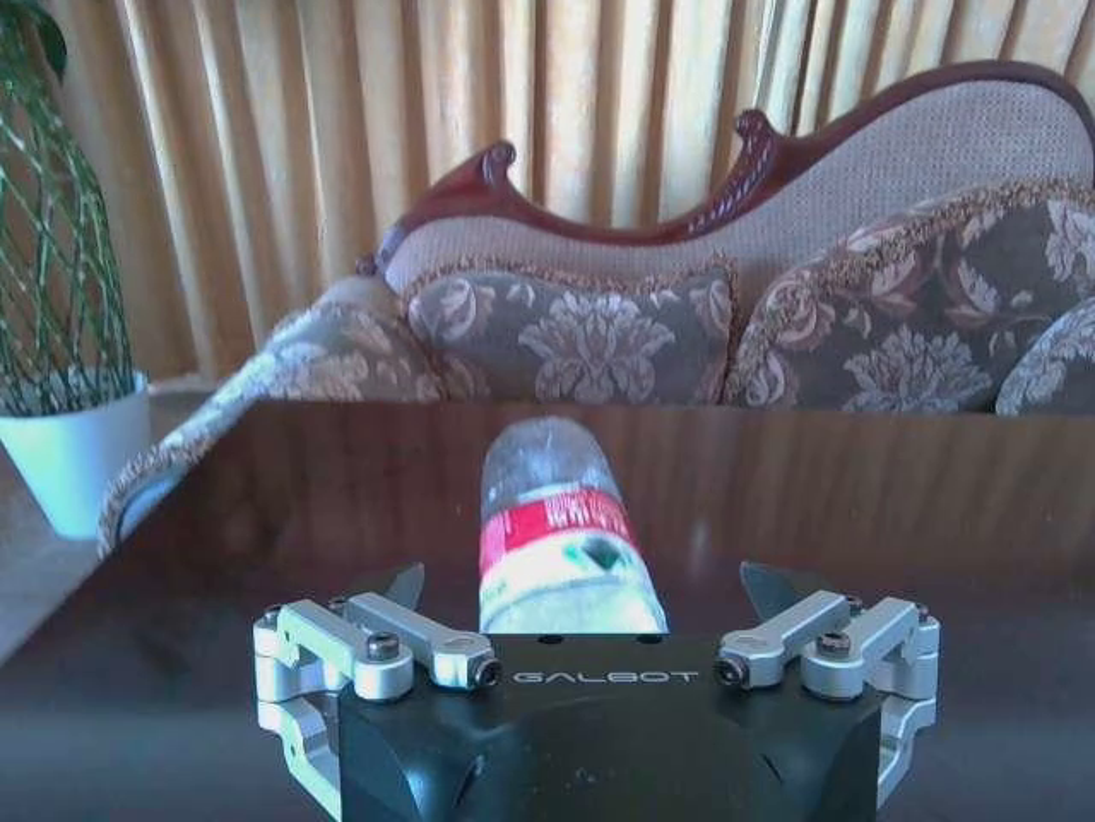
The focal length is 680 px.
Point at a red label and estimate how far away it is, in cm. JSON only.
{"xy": [584, 509], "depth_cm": 26.6}
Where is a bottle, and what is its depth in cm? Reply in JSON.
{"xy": [560, 564], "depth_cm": 24.1}
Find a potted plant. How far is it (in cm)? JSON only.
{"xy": [74, 398], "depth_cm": 158.1}
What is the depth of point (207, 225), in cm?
208.0
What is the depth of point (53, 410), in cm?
156.1
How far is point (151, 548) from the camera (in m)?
0.326
